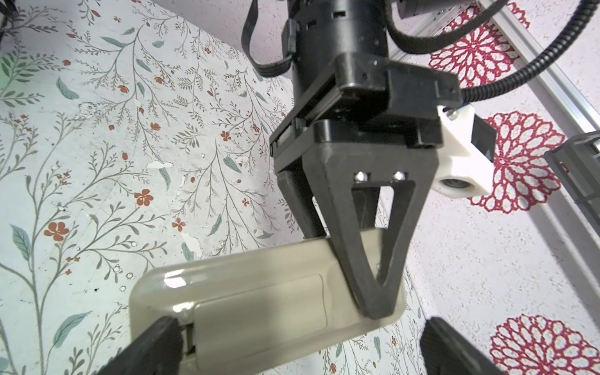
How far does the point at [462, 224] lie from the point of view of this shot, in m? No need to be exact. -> 0.62 meters
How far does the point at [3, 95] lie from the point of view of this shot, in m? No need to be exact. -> 0.25 meters
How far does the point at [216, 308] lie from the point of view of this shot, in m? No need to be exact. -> 0.10 meters
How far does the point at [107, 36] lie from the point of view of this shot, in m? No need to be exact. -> 0.35 meters
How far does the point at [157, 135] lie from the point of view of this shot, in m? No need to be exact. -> 0.34 meters
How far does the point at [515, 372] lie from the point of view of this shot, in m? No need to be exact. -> 0.52 meters
